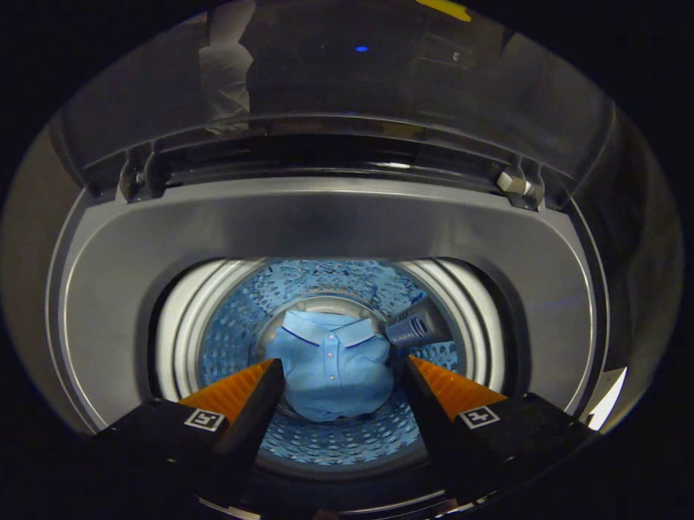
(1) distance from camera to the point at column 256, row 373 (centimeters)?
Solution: I'd say 12.4 centimetres.
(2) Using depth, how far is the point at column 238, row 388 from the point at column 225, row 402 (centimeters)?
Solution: Around 1.8 centimetres.
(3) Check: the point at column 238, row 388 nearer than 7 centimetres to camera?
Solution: nope
